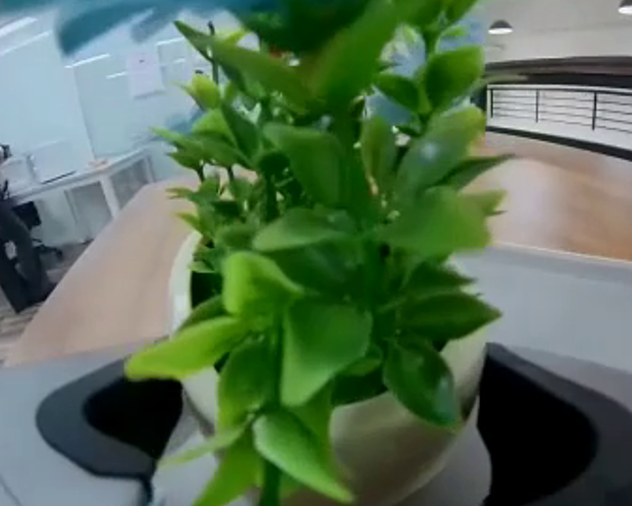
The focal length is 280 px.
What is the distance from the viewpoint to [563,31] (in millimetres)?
3782

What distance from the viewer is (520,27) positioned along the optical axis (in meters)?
4.524

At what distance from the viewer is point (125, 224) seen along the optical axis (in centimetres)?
49.2

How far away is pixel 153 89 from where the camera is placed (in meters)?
2.248

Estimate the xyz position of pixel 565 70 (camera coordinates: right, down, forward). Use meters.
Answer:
(0.690, -0.482, 0.520)

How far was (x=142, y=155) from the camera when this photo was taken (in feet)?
7.883

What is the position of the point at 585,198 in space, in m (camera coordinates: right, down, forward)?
(0.376, -0.063, 0.298)

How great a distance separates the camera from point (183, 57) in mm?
2193

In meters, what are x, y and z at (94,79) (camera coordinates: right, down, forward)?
(-2.155, -1.559, 2.039)

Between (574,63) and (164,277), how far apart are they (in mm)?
1041

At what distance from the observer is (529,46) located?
4.689 m

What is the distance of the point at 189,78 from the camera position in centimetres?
230.2

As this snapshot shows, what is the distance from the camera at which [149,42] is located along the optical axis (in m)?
2.023
